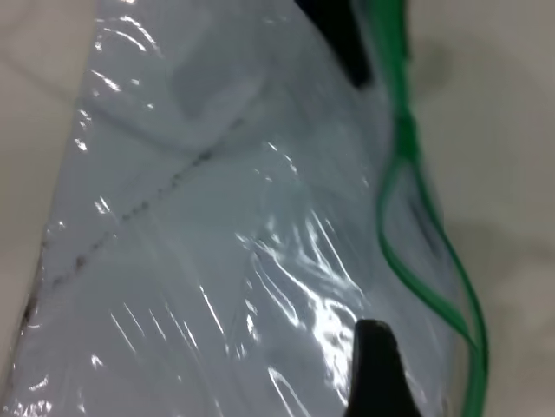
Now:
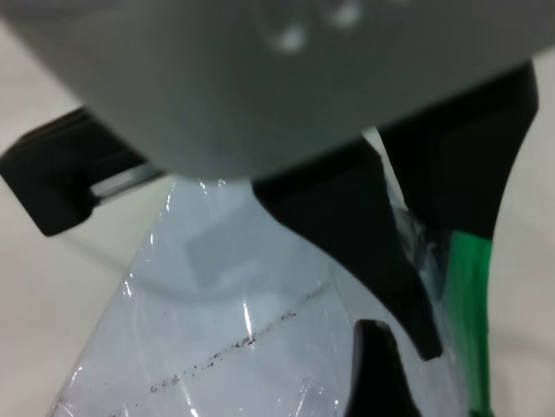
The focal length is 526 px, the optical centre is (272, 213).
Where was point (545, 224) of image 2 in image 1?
out of view
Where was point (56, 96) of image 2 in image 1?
out of view
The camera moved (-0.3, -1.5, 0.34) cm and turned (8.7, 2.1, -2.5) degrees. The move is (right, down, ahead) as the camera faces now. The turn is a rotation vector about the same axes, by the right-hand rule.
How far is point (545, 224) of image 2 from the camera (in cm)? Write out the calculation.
Match in image 1: out of view, so can't triangulate
Depth ≈ 27.9 cm
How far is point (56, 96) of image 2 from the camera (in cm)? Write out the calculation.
Match in image 1: out of view, so can't triangulate
Depth ≈ 30.7 cm
